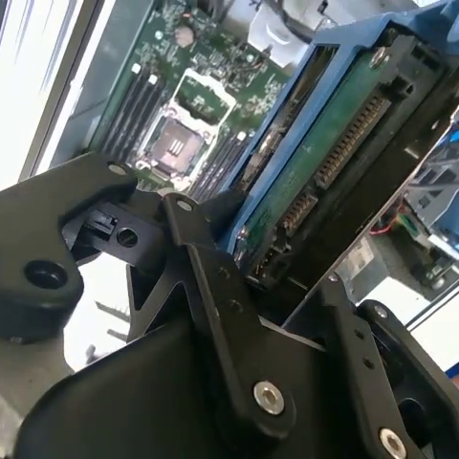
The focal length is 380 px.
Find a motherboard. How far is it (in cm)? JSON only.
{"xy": [194, 91], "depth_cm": 43.4}
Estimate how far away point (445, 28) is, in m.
0.08
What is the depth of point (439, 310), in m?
0.39
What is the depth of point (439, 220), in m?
0.39
